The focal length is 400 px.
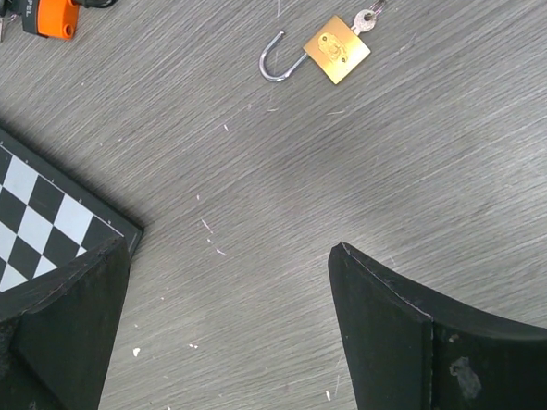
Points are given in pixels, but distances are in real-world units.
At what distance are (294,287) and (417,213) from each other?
10.9 cm

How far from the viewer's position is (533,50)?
10.17 inches

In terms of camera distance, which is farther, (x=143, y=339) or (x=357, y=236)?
(x=143, y=339)

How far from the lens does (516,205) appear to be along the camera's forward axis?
27.4 cm

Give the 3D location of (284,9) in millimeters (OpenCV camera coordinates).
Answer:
(7, -143, 293)

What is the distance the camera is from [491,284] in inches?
11.23

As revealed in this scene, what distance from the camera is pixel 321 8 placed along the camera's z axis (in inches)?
11.27

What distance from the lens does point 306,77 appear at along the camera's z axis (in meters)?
0.297

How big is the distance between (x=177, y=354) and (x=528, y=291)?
11.17 inches

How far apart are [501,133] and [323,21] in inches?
5.52

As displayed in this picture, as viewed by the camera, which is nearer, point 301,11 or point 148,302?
point 301,11

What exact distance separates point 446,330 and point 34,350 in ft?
0.253

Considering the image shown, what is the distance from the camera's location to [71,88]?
1.161ft

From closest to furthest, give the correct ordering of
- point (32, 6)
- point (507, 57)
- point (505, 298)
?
point (507, 57) → point (505, 298) → point (32, 6)

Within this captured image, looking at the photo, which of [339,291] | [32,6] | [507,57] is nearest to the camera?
[339,291]

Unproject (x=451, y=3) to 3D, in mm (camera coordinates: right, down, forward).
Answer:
(113, -130, 265)

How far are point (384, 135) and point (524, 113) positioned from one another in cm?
8.4

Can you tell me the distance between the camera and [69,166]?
36.8 centimetres

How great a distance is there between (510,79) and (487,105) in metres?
0.019

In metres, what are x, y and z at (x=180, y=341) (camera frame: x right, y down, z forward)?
(-0.086, 0.126, 0.363)

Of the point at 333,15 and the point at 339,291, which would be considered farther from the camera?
the point at 333,15

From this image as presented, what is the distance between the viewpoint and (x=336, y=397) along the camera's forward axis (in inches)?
12.97

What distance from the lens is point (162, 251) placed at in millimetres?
354
